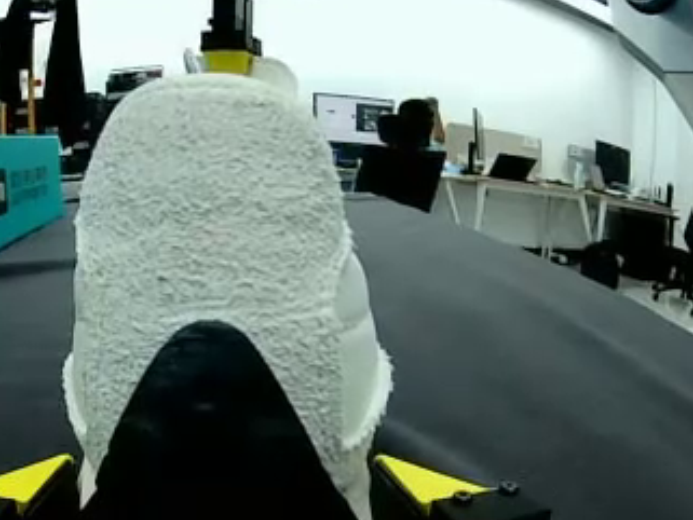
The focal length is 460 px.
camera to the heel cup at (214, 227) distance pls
I'd say 3.6 inches.
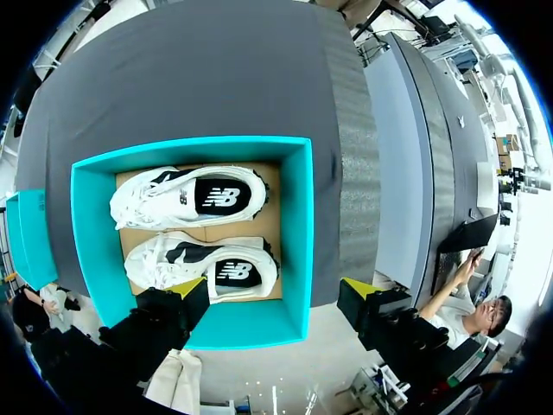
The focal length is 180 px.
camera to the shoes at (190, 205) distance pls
I'd say 8.6 inches.
